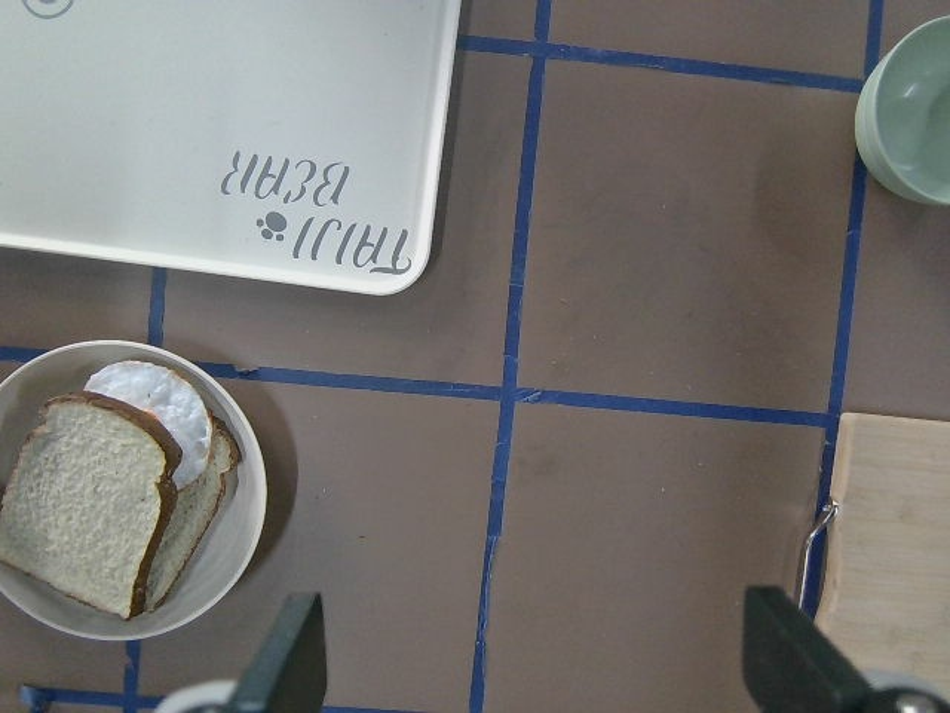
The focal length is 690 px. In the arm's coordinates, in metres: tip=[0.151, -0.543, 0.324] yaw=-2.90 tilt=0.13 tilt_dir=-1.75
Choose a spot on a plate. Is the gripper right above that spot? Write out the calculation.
Plate: pixel (57, 372)
Spot straight below the gripper: (472, 443)
Offset right in the picture ≈ -0.275 m
Offset up in the picture ≈ 0.056 m
Picture right, in the arm's axes = (cos(yaw), sin(yaw)) = (cos(-2.90), sin(-2.90)) = (-0.971, -0.239)
Picture up, in the arm's axes = (-sin(yaw), cos(yaw)) = (0.239, -0.971)
Move = offset right · picture right + offset up · picture up = -0.275 · (-0.971, -0.239) + 0.056 · (0.239, -0.971) = (0.280, 0.011) m
Target = tip + move = (0.151, -0.543) + (0.280, 0.011) = (0.431, -0.532) m
Length of the move = √(0.280² + 0.011²) = 0.280 m
Lined up (within 0.02 m)? 0.280 ≥ 0.02, so no
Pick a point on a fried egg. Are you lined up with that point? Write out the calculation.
Fried egg: pixel (143, 385)
Spot straight below the gripper: (472, 443)
Offset right in the picture ≈ -0.214 m
Offset up in the picture ≈ 0.046 m
Picture right, in the arm's axes = (cos(yaw), sin(yaw)) = (cos(-2.90), sin(-2.90)) = (-0.971, -0.239)
Picture up, in the arm's axes = (-sin(yaw), cos(yaw)) = (0.239, -0.971)
Move = offset right · picture right + offset up · picture up = -0.214 · (-0.971, -0.239) + 0.046 · (0.239, -0.971) = (0.219, 0.006) m
Target = tip + move = (0.151, -0.543) + (0.219, 0.006) = (0.370, -0.537) m
Length of the move = √(0.219² + 0.006²) = 0.219 m
Lined up (within 0.02 m)? 0.219 ≥ 0.02, so no
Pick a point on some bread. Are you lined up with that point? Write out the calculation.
Bread: pixel (91, 496)
Spot straight below the gripper: (472, 443)
Offset right in the picture ≈ -0.244 m
Offset up in the picture ≈ -0.023 m
Picture right, in the arm's axes = (cos(yaw), sin(yaw)) = (cos(-2.90), sin(-2.90)) = (-0.971, -0.239)
Picture up, in the arm's axes = (-sin(yaw), cos(yaw)) = (0.239, -0.971)
Move = offset right · picture right + offset up · picture up = -0.244 · (-0.971, -0.239) + (-0.023) · (0.239, -0.971) = (0.231, 0.081) m
Target = tip + move = (0.151, -0.543) + (0.231, 0.081) = (0.382, -0.462) m
Length of the move = √(0.231² + 0.081²) = 0.245 m
Lined up (within 0.02 m)? 0.245 ≥ 0.02, so no
